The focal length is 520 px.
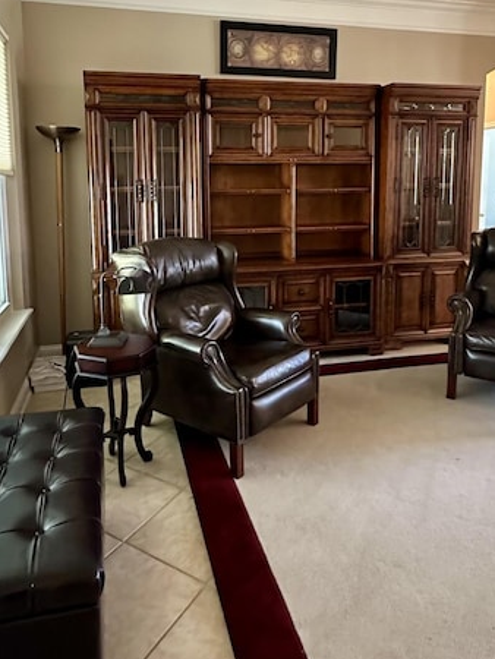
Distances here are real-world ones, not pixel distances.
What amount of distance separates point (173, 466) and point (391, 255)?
2505 mm

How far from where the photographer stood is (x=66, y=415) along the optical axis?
6.96 ft

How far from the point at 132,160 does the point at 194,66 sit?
1.02 meters

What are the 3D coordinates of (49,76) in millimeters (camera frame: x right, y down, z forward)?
(-1524, -1944, 3641)

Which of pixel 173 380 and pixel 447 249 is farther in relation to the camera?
pixel 447 249

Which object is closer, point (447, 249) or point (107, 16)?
point (107, 16)

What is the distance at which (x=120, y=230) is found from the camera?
12.3 feet

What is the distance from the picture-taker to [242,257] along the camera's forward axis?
4299 mm

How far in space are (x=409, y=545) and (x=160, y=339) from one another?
4.69 ft

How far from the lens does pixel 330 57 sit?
415cm

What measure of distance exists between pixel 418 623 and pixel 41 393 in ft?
8.51

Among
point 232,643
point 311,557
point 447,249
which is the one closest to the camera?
point 232,643

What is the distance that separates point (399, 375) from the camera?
390 cm

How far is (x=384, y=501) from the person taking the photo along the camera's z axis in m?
2.49

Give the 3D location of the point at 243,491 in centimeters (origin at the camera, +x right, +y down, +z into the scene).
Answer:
(-2, 70, 254)

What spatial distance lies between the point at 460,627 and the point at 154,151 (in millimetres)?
3142

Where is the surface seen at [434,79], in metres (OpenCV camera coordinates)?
(1.73, -2.33, 4.50)

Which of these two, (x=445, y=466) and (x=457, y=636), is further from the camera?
(x=445, y=466)

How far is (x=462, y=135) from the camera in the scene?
4165 mm

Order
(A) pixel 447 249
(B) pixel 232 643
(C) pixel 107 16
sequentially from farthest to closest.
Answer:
(A) pixel 447 249
(C) pixel 107 16
(B) pixel 232 643

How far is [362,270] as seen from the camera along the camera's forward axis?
4157mm

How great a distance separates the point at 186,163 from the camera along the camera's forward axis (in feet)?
12.1

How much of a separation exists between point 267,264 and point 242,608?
102 inches
